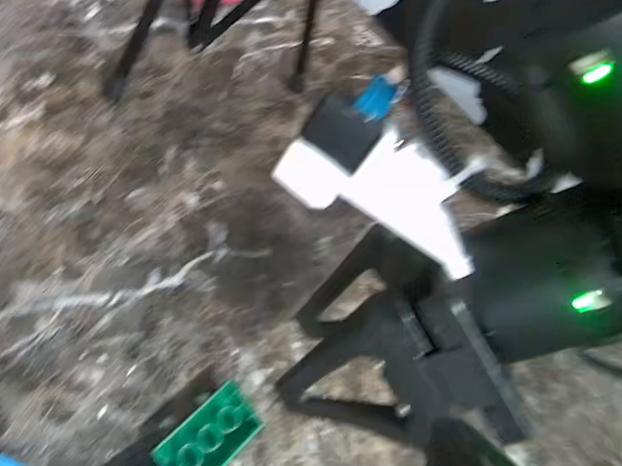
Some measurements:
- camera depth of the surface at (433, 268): 22.8 cm
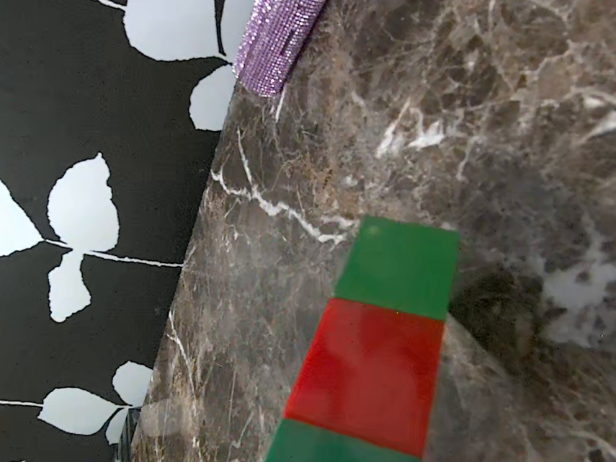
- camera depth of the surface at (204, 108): 53.1 cm
